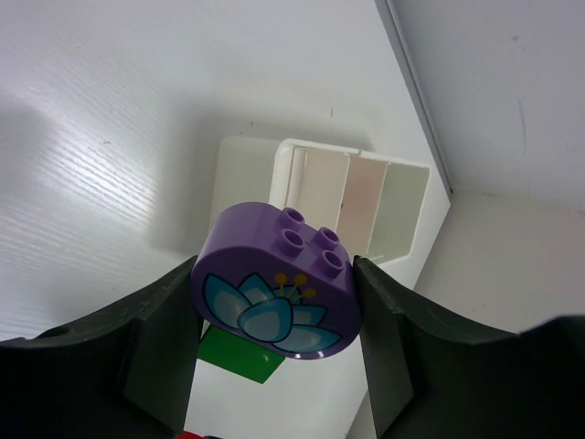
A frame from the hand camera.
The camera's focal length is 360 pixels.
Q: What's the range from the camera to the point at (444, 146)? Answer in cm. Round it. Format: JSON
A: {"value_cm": 81}
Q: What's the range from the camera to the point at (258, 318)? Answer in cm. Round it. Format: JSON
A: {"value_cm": 12}
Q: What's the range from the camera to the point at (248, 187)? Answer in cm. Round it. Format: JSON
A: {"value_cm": 30}
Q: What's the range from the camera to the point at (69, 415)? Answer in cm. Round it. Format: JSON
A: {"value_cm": 6}
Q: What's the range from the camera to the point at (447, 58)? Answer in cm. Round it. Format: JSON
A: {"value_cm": 58}
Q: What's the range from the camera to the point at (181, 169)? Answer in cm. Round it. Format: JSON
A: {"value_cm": 32}
